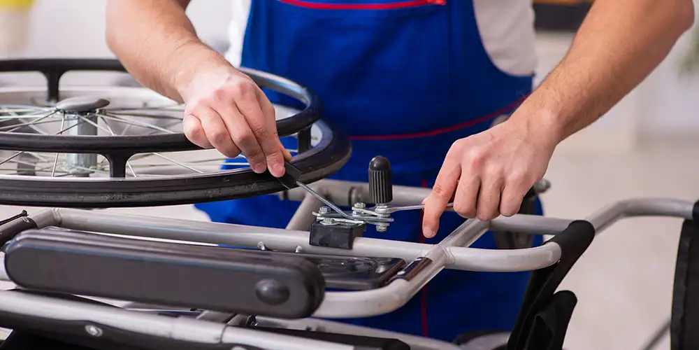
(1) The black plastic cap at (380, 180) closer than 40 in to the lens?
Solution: No
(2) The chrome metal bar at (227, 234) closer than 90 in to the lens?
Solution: Yes
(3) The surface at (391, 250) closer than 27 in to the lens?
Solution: No
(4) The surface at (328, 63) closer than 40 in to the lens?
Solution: No
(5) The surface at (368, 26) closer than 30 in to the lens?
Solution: No
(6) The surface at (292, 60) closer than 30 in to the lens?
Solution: No
